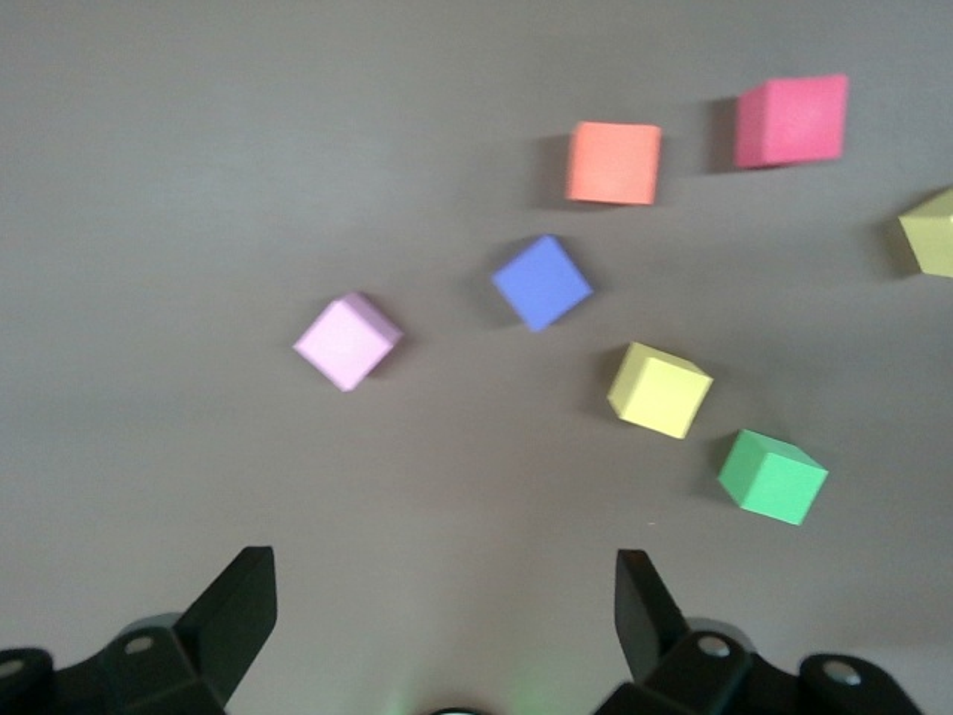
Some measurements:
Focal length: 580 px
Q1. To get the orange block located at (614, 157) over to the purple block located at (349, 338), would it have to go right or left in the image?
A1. Left

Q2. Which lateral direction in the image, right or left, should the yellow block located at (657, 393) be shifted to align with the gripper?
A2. Left

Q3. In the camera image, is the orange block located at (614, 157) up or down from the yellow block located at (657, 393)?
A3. Up

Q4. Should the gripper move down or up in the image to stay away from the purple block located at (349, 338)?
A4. Down

